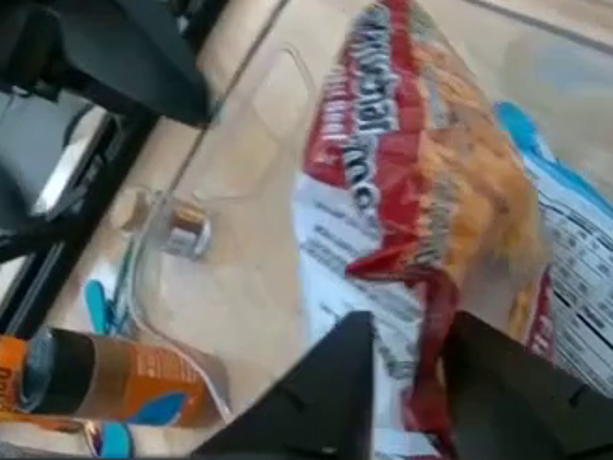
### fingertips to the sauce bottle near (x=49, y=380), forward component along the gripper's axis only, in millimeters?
156 mm

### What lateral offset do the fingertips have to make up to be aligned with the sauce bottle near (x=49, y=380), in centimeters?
left 15.8 cm

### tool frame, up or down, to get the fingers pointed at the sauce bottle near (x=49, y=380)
down

